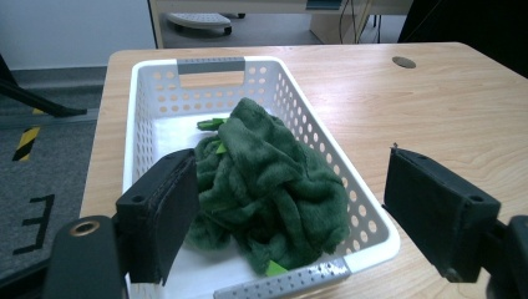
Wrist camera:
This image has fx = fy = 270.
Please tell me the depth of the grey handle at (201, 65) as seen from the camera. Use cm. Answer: Close to 31.2 cm.
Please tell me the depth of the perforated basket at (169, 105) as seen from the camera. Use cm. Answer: Close to 33.4 cm.
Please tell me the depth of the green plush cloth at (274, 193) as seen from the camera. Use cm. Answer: Close to 20.9 cm.
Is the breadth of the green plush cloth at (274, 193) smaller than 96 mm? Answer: No.
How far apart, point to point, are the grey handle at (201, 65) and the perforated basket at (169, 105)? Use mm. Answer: Around 65 mm.
